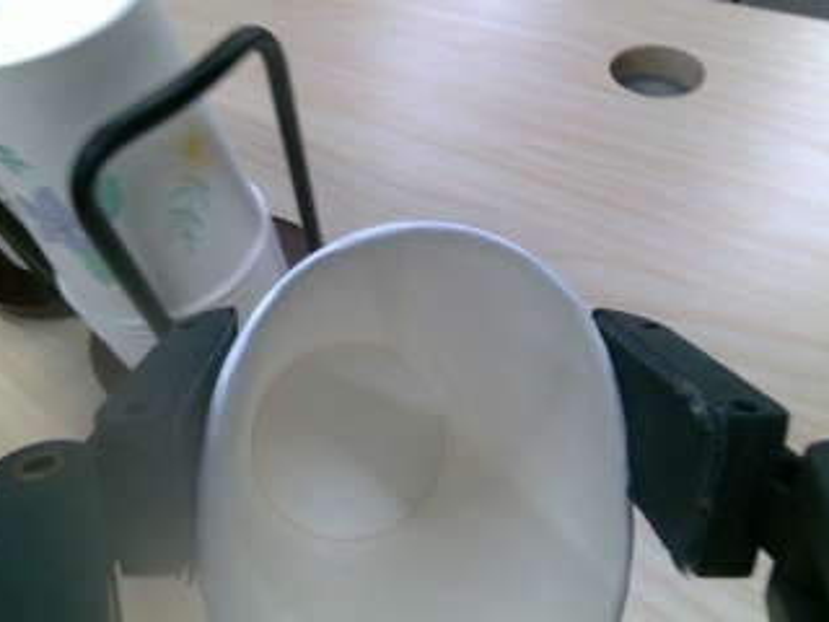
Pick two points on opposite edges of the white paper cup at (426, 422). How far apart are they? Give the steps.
Physical size ≈ 6.1 cm
Endpoints: (208, 422), (620, 422)
Size in the image = 620 − 208 = 412 px
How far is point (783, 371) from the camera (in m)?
0.205
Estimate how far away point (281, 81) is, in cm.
15.6
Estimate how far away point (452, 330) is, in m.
0.111
